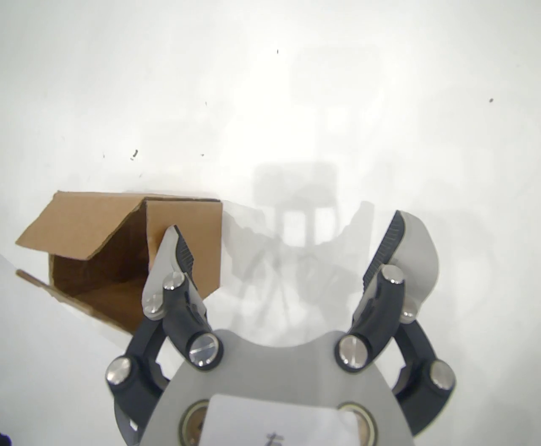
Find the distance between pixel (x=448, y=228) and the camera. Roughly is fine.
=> roughly 15 centimetres
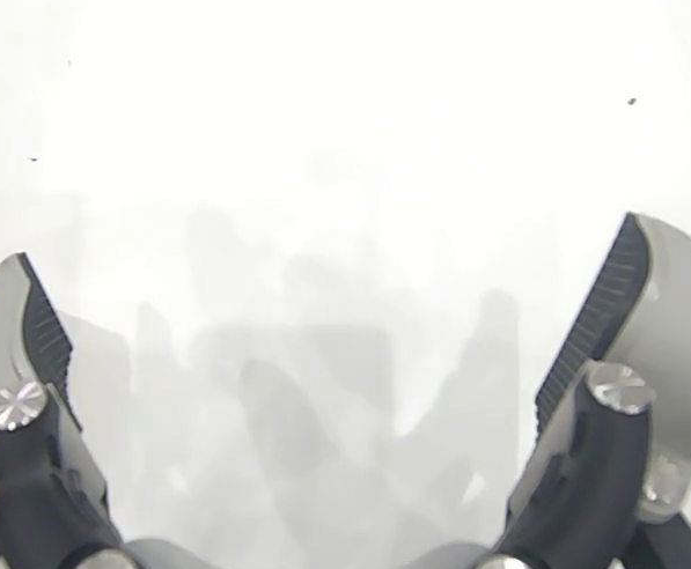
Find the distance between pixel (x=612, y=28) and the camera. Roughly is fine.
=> roughly 22 centimetres
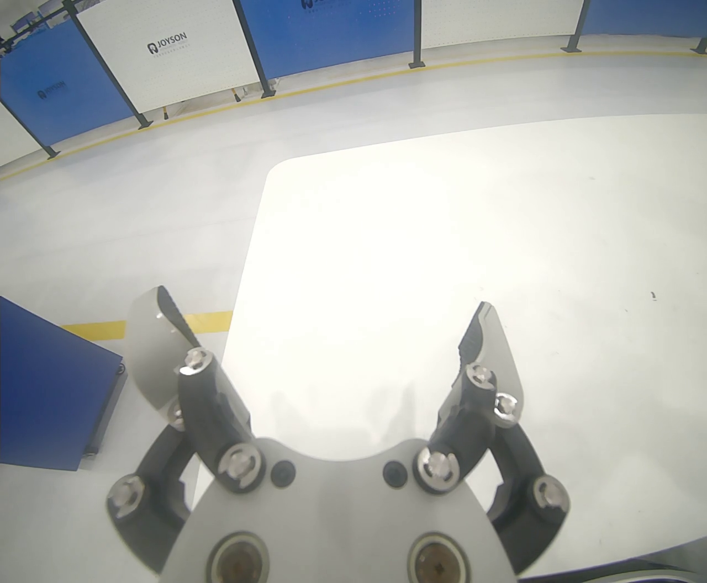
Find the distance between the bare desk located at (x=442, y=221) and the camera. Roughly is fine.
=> roughly 37 centimetres
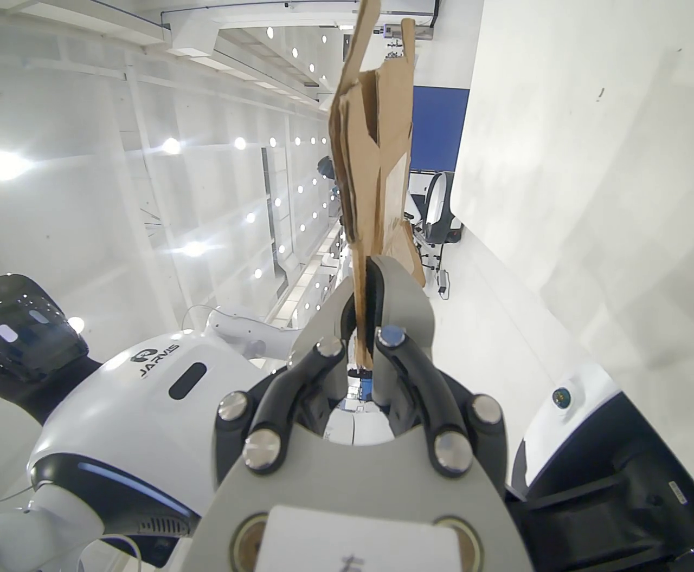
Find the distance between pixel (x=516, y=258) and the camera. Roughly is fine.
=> roughly 36 centimetres
